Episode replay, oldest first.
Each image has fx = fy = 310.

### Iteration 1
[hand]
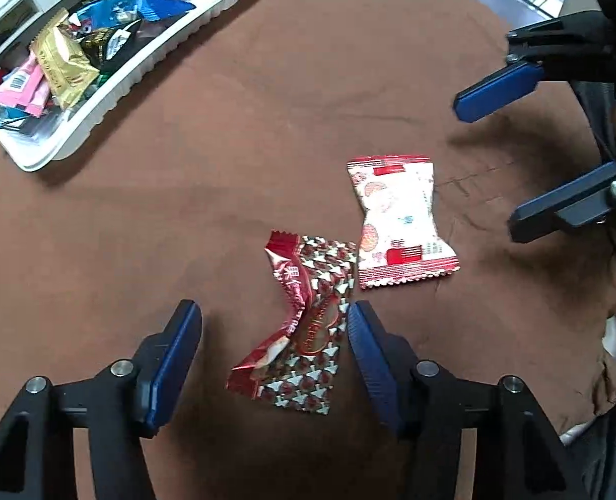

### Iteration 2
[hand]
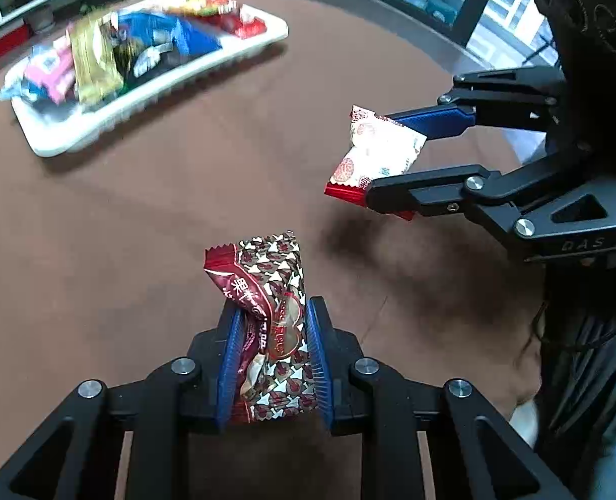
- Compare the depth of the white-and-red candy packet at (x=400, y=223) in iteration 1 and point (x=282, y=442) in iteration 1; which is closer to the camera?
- Point (x=282, y=442) in iteration 1 is closer.
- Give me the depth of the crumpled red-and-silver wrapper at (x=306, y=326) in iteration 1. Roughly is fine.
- Roughly 12 centimeters.
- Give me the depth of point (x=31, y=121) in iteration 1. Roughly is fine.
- Around 16 centimeters.
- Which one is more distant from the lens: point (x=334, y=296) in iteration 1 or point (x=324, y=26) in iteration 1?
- It would be point (x=324, y=26) in iteration 1.
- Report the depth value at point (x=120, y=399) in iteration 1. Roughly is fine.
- Around 6 centimeters.
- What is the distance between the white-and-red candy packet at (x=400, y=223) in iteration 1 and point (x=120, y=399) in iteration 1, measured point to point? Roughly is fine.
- Just about 12 centimeters.
